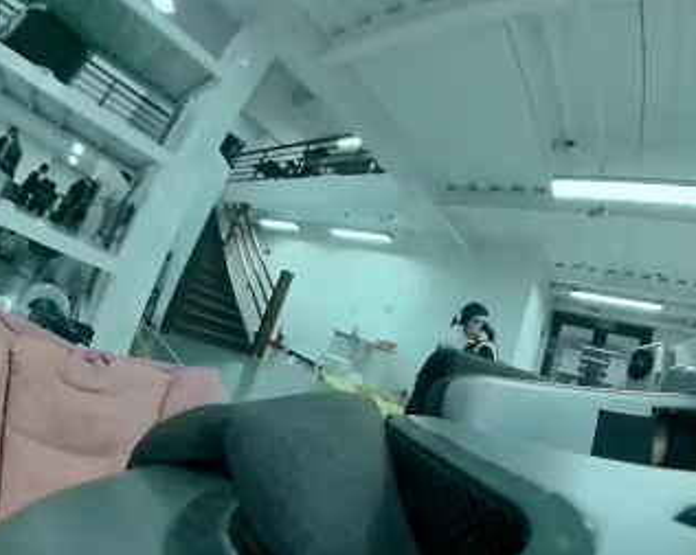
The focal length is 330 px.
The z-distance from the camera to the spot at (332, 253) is 5.649 metres.
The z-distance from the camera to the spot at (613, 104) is 1.527 metres.
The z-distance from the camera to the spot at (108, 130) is 0.907 metres.
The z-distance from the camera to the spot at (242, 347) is 4.509 metres.
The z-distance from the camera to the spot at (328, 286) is 5.486 metres.
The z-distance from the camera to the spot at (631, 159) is 1.847 metres.
